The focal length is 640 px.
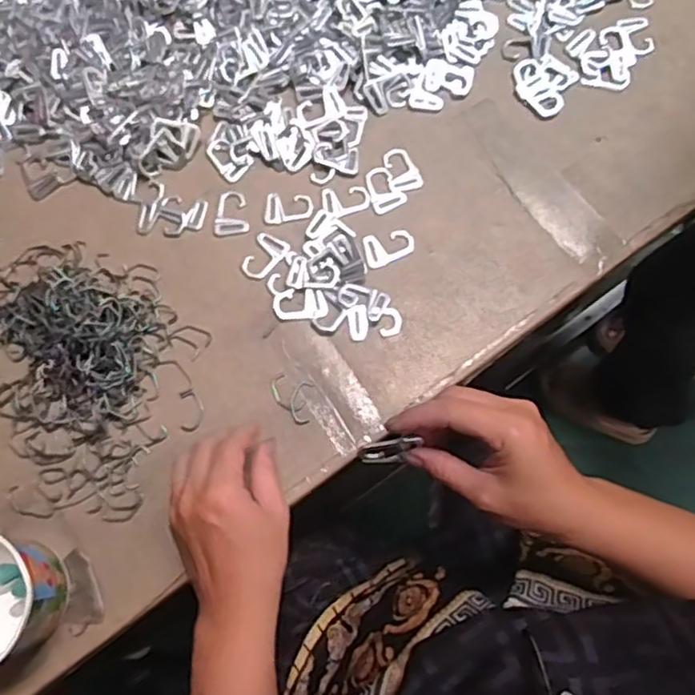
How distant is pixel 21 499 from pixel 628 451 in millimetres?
1135

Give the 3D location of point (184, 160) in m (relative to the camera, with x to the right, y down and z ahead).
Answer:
(-0.146, -0.167, 0.571)

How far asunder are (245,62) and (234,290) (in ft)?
0.72

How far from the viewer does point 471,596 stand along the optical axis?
0.44 m

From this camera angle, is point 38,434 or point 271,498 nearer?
point 271,498

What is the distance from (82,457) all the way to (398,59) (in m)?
0.45

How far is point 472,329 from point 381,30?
29.2cm

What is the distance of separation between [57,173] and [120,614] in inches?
15.05

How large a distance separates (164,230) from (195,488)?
255 mm

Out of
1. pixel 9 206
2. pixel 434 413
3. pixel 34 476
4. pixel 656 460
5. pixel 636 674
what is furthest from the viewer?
pixel 656 460

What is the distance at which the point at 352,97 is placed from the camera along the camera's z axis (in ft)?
1.91

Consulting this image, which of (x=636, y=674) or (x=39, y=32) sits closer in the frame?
(x=636, y=674)

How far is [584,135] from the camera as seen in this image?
56.8cm

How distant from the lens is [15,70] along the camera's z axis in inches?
23.87

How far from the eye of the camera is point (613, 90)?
58.6 cm

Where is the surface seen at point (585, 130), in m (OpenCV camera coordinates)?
(0.212, -0.193, 0.569)

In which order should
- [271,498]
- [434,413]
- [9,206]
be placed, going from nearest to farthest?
[434,413] < [271,498] < [9,206]

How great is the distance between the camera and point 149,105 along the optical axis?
1.883ft

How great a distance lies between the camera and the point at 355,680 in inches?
18.35

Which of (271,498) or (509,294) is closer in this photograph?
(271,498)

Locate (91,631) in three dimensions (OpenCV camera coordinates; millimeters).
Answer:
(-189, 209, 470)

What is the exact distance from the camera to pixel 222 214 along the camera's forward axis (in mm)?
562

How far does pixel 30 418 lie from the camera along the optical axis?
514 millimetres
